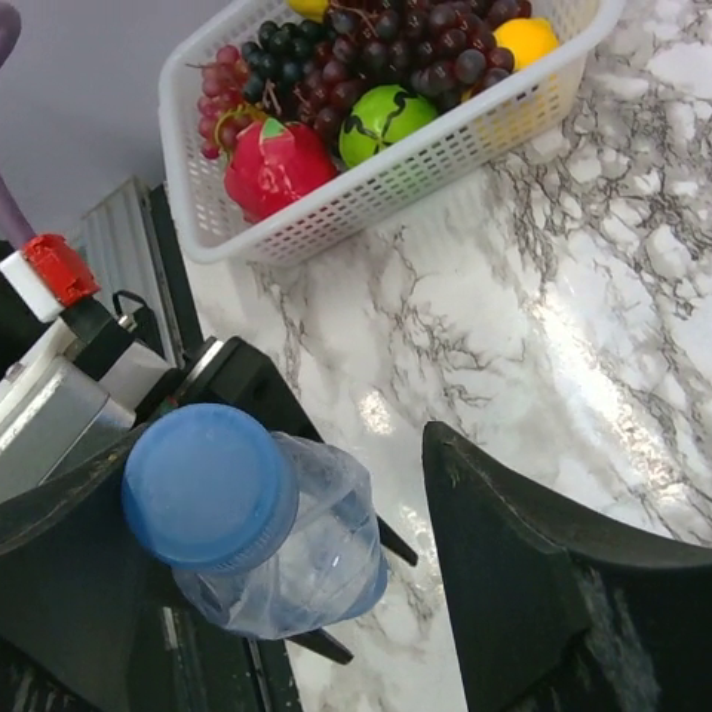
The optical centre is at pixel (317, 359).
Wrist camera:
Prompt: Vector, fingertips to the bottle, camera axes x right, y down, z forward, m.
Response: (-0.004, 0.008, -0.046)

